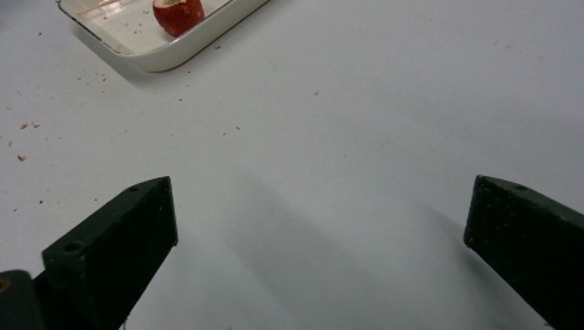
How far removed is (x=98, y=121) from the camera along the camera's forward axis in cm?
17.3

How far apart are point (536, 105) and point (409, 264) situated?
9.1 cm

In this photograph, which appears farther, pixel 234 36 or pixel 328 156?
pixel 234 36

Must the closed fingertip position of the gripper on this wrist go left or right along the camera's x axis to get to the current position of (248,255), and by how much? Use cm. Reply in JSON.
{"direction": "left", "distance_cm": 2.5}

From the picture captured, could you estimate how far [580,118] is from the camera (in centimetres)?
11.9

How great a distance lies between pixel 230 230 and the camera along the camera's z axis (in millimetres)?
121

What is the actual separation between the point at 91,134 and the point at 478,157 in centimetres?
19.5

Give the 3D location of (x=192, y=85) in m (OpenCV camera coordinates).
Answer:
(-0.058, -0.046, 0.175)

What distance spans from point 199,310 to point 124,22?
21.8cm

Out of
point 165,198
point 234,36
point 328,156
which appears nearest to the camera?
point 165,198

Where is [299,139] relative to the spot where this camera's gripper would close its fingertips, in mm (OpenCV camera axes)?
(-5, -18, 27)

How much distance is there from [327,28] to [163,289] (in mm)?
162

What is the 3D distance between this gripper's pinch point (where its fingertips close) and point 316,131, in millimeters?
36

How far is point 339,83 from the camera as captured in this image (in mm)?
154

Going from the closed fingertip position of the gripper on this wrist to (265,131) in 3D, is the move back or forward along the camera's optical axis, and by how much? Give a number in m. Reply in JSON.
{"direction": "forward", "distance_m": 0.034}

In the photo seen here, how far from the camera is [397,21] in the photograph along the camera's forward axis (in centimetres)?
17.2

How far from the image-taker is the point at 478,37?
0.154 meters

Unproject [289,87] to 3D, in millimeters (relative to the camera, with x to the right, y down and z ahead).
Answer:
(-1, -41, 159)

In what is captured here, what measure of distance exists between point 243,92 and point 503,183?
0.419 ft

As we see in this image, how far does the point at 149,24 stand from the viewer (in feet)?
0.707

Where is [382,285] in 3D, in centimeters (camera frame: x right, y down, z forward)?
(3.1, 4.1, 10.0)

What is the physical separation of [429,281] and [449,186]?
1.48 inches

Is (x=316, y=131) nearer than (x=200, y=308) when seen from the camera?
No

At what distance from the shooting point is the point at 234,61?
180 millimetres

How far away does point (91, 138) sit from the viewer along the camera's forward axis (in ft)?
0.546

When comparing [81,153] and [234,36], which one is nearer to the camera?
[81,153]

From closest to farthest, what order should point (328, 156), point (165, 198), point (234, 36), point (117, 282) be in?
point (117, 282), point (165, 198), point (328, 156), point (234, 36)
